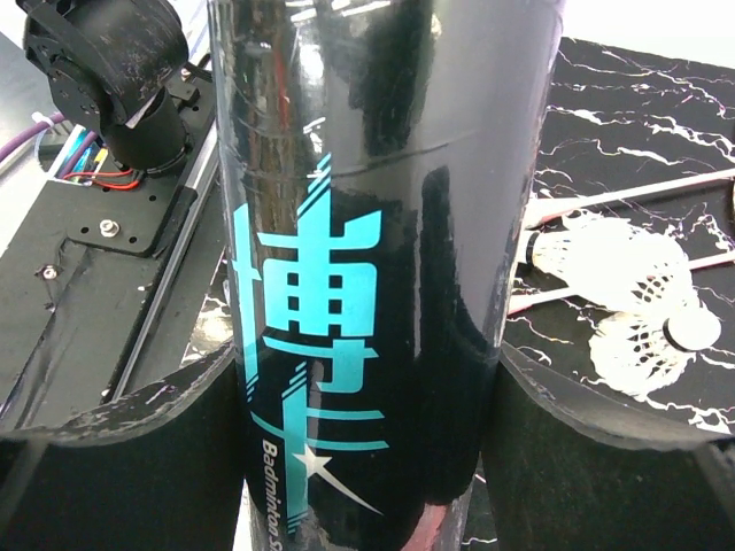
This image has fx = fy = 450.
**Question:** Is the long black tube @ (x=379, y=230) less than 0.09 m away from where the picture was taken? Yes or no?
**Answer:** Yes

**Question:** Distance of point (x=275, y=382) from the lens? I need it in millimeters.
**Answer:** Roughly 86 mm

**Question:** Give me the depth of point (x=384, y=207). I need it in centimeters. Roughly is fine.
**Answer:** Roughly 7 cm

